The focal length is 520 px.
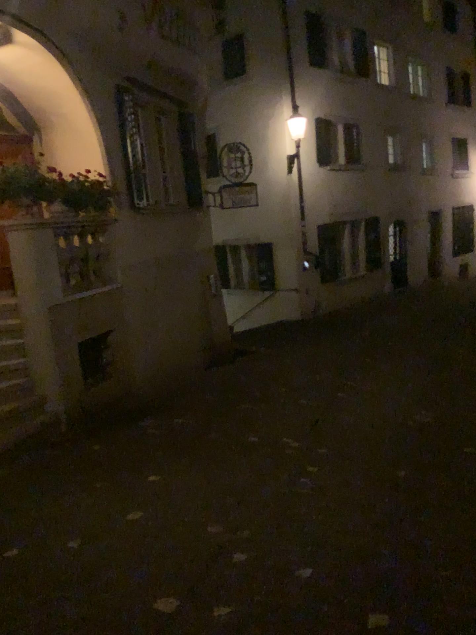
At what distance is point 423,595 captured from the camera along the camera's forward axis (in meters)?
2.60

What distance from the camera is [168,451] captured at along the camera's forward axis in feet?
16.1

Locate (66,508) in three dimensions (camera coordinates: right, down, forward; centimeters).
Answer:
(-122, 142, 376)

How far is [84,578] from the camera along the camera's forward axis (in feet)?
9.54

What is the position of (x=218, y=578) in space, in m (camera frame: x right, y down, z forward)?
(-0.10, 1.46, 2.87)

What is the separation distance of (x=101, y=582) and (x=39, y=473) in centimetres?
179

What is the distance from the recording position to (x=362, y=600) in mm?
2582

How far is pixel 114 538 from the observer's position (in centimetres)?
334

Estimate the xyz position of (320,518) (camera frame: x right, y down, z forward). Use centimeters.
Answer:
(55, 138, 348)

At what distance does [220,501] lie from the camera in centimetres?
386

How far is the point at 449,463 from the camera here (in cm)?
426

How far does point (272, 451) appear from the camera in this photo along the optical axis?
4.86 meters

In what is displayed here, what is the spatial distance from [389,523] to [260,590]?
1.06m

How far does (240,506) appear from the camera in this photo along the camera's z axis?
3768mm
